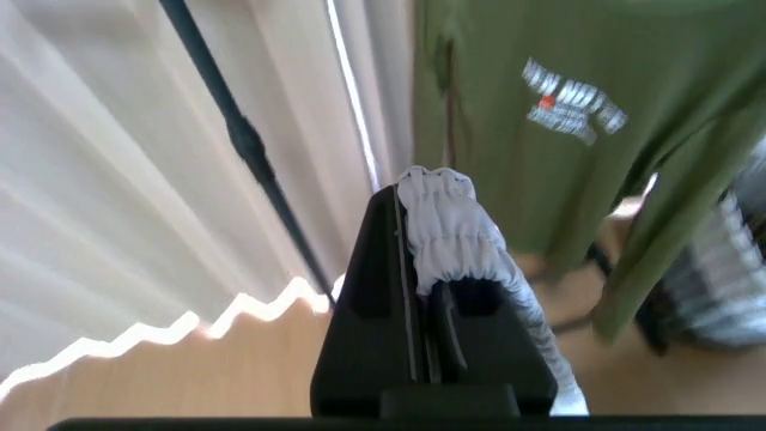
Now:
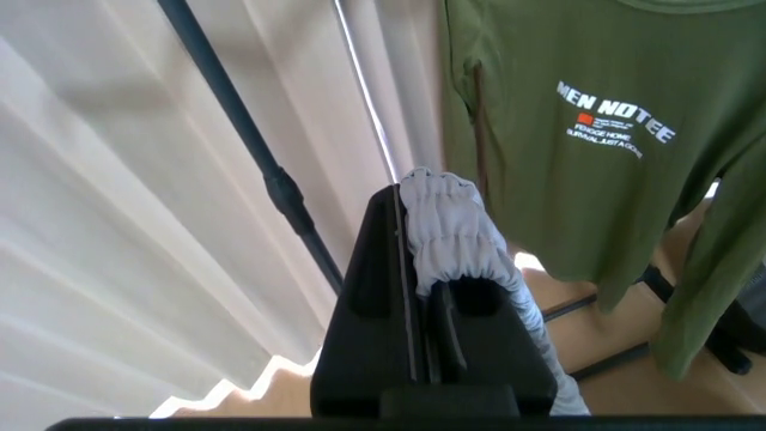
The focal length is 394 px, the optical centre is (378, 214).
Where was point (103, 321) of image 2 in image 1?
[66, 247]
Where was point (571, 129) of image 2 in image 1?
[531, 114]
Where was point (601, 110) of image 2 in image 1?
[561, 96]
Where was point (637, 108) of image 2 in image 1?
[593, 96]
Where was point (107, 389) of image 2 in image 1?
[70, 313]
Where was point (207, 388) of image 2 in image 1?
[171, 321]
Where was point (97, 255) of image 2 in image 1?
[59, 182]
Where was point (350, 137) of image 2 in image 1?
[324, 91]
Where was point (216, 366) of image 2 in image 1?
[180, 301]
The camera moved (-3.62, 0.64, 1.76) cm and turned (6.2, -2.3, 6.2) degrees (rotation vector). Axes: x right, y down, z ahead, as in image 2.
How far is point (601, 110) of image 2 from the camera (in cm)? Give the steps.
Same point in image 1: (561, 96)
Lens distortion: small
Corrected for the turn = (561, 96) rotated by (-6.2, 2.3, -6.2) degrees = (563, 120)
Disparity in x = 563 − 601 = -38 px
Pixels from centre = 563 − 378 = 185 px
Depth = (focal length × move right − pixels from centre × move ahead) ÷ disparity = (394 × (-3.62) − 185 × 1.76) ÷ (-38) = (-1426.28 − 325.6) ÷ (-38) = -1751.88 ÷ (-38) = 46.1 cm
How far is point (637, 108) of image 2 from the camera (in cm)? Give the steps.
Same point in image 1: (593, 96)
Lens distortion: small
Corrected for the turn = (593, 96) rotated by (-6.2, 2.3, -6.2) degrees = (595, 116)
Disparity in x = 595 − 637 = -42 px
Pixels from centre = 595 − 378 = 217 px
Depth = (focal length × move right − pixels from centre × move ahead) ÷ disparity = (394 × (-3.62) − 217 × 1.76) ÷ (-42) = (-1426.28 − 381.92) ÷ (-42) = -1808.2 ÷ (-42) = 43.1 cm
